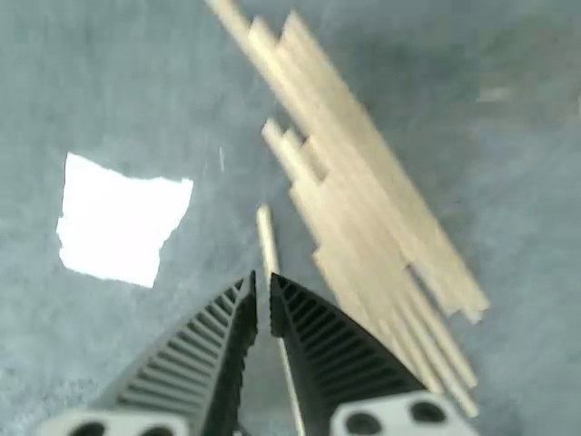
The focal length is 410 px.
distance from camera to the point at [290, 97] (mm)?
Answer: It's about 202mm away.
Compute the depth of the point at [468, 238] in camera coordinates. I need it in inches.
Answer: Roughly 9.2in from the viewpoint.
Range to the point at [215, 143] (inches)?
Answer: Close to 8.2in.
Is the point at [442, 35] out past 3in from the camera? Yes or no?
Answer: Yes.
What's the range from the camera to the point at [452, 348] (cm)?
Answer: The camera is 25.3cm from the point at [452, 348].
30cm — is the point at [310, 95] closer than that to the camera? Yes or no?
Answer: Yes.
